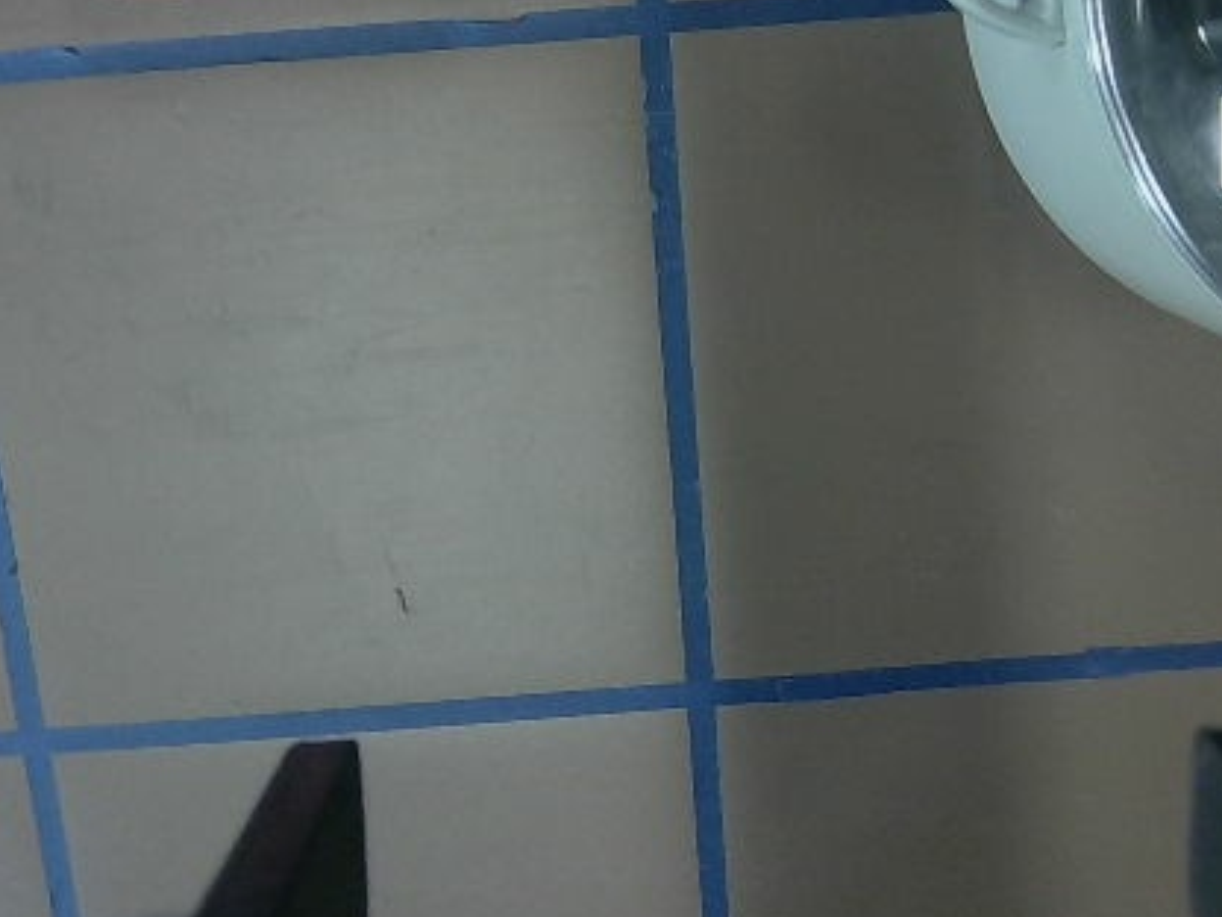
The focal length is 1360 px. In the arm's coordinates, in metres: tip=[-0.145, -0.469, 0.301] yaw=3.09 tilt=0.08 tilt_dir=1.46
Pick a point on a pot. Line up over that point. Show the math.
Pot: pixel (1023, 113)
Spot straight below the gripper: (700, 287)
Error right in the image ≈ 0.088 m
Error up in the image ≈ 0.062 m
Image right, in the arm's axes = (cos(yaw), sin(yaw)) = (cos(3.09), sin(3.09)) = (-0.999, 0.052)
Image up, in the arm's axes = (-sin(yaw), cos(yaw)) = (-0.052, -0.999)
Move = error right × image right + error up × image up = 0.088 × (-0.999, 0.052) + 0.062 × (-0.052, -0.999) = (-0.091, -0.057) m
New position = tip + move = (-0.145, -0.469) + (-0.091, -0.057) = (-0.236, -0.526) m
Length of the move = √((-0.091)² + (-0.057)²) = 0.107 m
Lined up already (within 0.02 m)? 0.107 ≥ 0.02, so no
